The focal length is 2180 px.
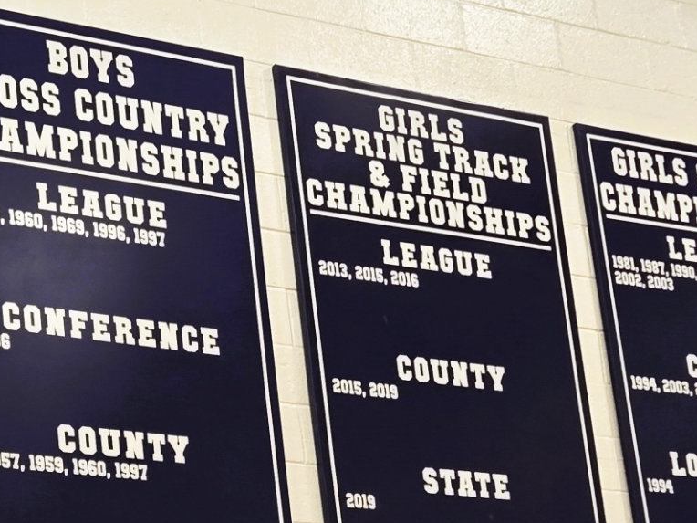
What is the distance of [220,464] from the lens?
5.45m

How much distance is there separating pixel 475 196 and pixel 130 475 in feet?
4.99

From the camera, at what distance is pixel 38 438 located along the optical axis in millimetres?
5168

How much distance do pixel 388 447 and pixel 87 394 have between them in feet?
2.98

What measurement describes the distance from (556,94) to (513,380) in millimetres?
1009

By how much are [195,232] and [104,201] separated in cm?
27

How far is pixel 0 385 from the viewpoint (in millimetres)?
5159

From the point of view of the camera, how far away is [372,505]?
5686 millimetres

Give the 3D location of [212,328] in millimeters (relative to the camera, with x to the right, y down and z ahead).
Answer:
(-351, 171, 5596)

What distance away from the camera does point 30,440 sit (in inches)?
203

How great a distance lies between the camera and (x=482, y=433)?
597 centimetres

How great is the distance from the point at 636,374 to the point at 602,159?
69 cm

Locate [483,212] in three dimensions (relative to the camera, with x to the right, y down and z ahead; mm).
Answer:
(386, -140, 6274)

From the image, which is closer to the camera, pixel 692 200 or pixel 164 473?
pixel 164 473

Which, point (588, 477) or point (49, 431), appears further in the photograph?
point (588, 477)

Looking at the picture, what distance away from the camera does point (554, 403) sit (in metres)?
6.15

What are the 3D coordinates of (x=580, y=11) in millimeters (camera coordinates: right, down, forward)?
(716, -772, 6819)

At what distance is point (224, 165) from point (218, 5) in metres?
0.50

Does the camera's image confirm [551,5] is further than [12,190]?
Yes

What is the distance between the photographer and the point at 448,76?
6.43 meters

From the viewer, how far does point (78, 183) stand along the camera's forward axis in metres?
5.51
